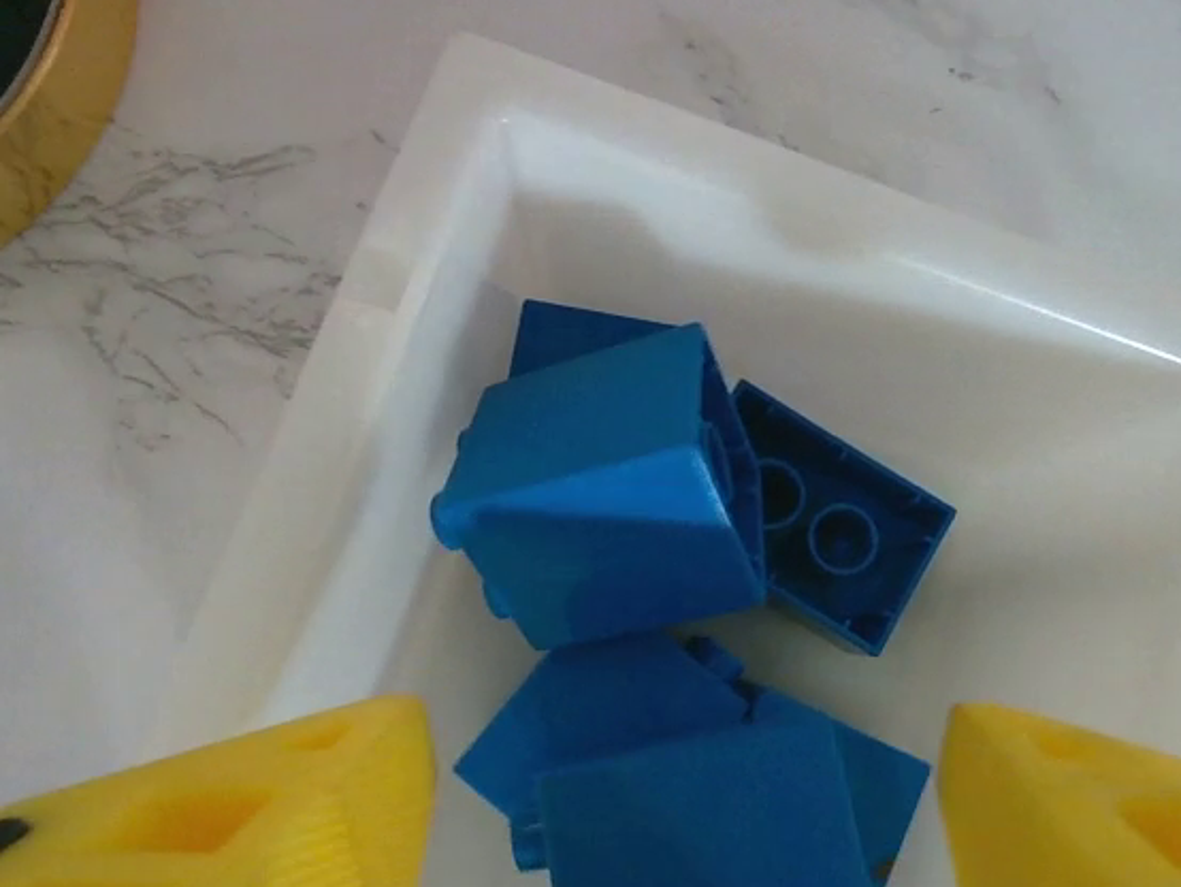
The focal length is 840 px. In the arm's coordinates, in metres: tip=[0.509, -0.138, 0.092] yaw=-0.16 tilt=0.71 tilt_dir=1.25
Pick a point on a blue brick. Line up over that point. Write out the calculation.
Blue brick: pixel (715, 860)
Where the gripper would land: (675, 730)
Error right in the picture ~ 0.006 m
Error up in the picture ~ -0.015 m
Picture right, in the arm's axes = (cos(yaw), sin(yaw)) = (cos(-0.16), sin(-0.16)) = (0.987, -0.159)
Picture up, in the arm's axes = (-sin(yaw), cos(yaw)) = (0.159, 0.987)
Move = error right * picture right + error up * picture up = 0.006 * (0.987, -0.159) + (-0.015) * (0.159, 0.987) = (0.004, -0.016) m
New position = tip + move = (0.509, -0.138) + (0.004, -0.016) = (0.513, -0.154) m
Length of the move = sqrt(0.004**2 + (-0.016)**2) = 0.016 m
Lined up to begin with (within 0.02 m)? 0.016 < 0.02, so yes
